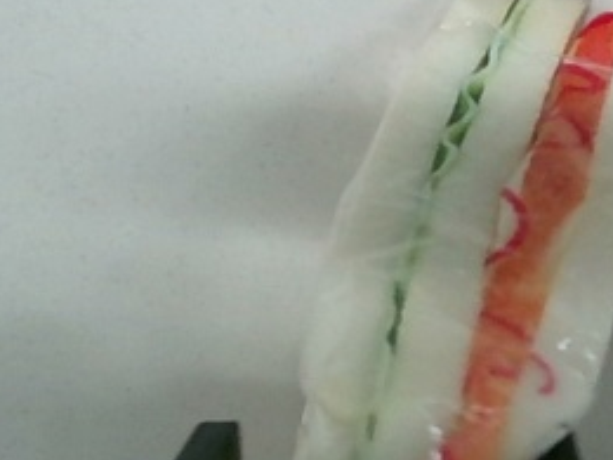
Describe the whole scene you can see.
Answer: A sandwich with white bread, a thin green layer and an orange-red filling lies on the right side of the view, wrapped in clear plastic. It rests on a plain, pale grey surface that is otherwise empty. Dark tips, likely those of your gripper, show at the bottom edge.
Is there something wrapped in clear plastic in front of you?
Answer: Yes, there is.
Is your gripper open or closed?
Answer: It looks open.
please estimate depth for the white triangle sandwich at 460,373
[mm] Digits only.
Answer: 137
